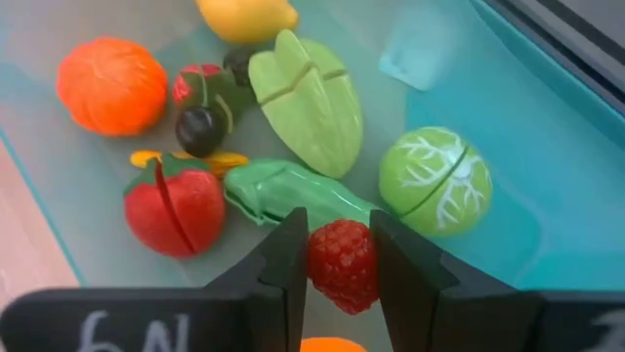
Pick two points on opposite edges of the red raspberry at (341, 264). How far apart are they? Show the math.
Real size ~ 2.9 cm
Opposite edges: (340, 220), (343, 310)
Size in pixels = sqrt((343 - 340)**2 + (310 - 220)**2) = 90 px
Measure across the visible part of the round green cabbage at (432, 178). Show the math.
Real size ~ 5.2 cm
Opposite edges: (397, 140), (474, 225)
Size in pixels = sqrt((474 - 397)**2 + (225 - 140)**2) = 115 px
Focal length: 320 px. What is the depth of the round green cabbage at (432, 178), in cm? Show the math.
Depth = focal length * real size / size in pixels = 320 * 5.2 / 115 = 14.5 cm
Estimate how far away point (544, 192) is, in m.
0.179
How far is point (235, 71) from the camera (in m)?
0.174
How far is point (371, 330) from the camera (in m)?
0.161
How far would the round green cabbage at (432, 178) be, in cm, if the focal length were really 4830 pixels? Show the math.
Depth = focal length * real size / size in pixels = 4830 * 5.2 / 115 = 218.4 cm
